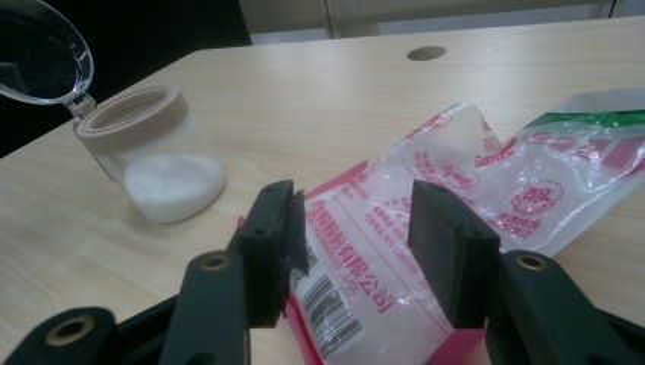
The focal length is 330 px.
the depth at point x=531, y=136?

6.5 in.

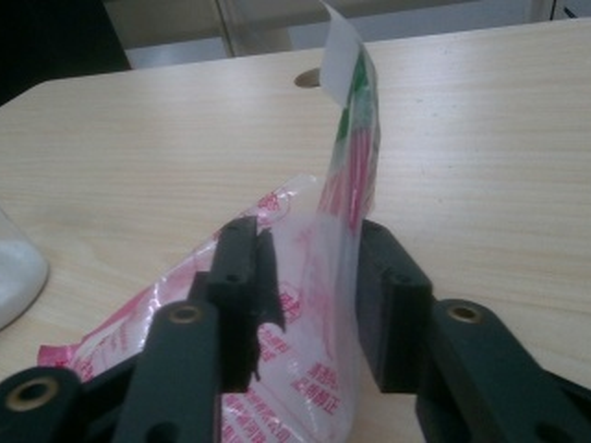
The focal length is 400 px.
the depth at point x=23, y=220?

13.1 in.

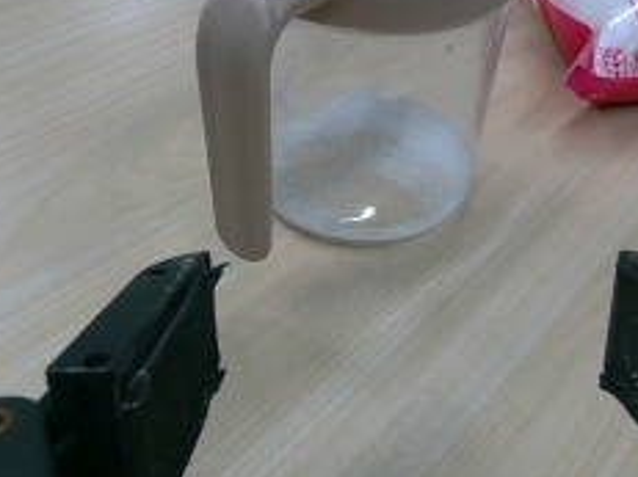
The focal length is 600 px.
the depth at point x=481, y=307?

7.1 in.

